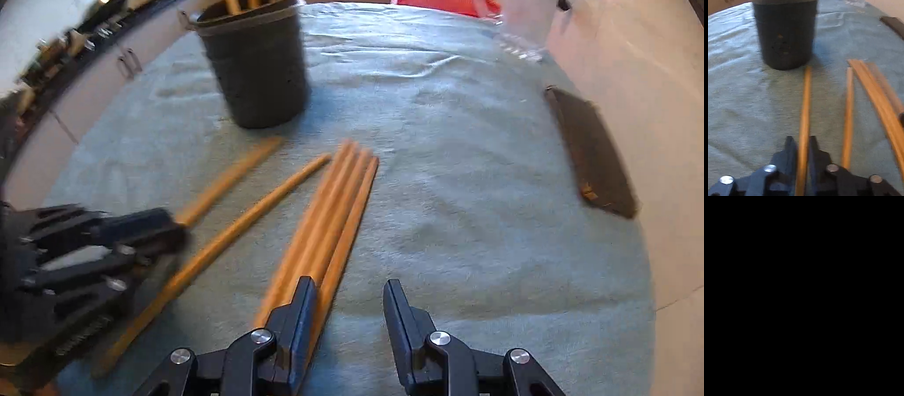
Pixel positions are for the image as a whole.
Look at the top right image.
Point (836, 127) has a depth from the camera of 13 centimeters.
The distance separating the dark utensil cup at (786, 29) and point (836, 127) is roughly 11 centimeters.
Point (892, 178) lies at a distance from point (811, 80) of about 14 centimeters.
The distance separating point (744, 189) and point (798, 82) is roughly 13 centimeters.
